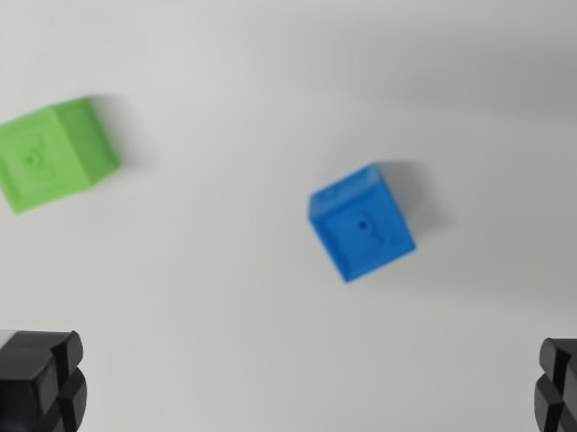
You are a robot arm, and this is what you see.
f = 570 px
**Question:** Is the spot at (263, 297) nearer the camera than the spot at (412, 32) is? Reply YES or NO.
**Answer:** NO

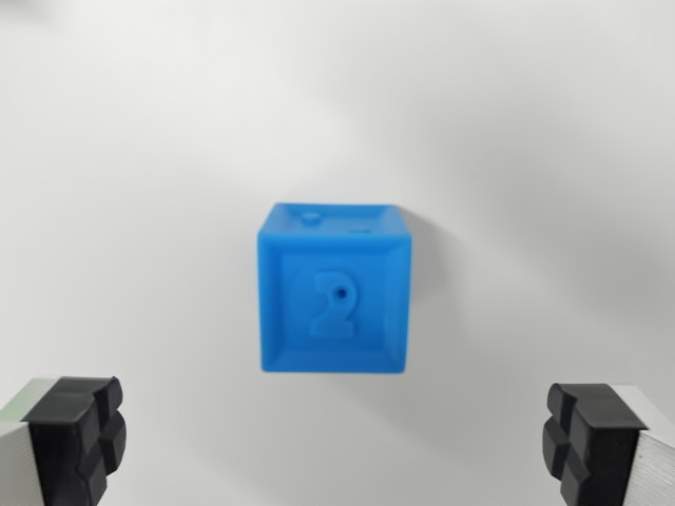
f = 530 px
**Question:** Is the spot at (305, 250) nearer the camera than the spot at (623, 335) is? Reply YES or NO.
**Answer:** YES

